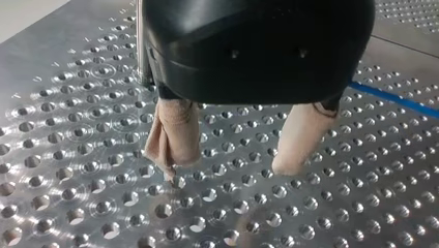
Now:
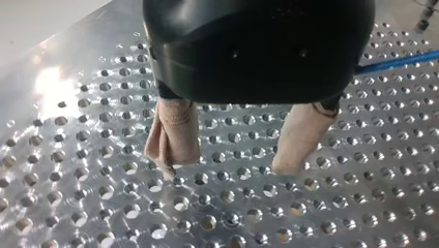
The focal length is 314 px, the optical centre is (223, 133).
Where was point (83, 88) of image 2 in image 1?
out of view
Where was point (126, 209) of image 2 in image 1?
out of view
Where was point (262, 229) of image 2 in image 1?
out of view
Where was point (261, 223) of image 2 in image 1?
out of view
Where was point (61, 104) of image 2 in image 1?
out of view
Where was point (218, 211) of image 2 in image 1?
out of view
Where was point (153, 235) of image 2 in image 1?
out of view
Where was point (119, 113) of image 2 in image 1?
[25, 180]
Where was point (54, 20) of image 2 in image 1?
out of view
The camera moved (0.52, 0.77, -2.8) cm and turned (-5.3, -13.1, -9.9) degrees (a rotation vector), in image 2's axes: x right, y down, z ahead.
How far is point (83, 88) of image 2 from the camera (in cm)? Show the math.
Match in image 1: out of view, so can't triangulate
Depth by eye ≈ 23.0 cm
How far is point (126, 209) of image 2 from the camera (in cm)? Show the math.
Match in image 1: out of view, so can't triangulate
Depth by eye ≈ 18.4 cm
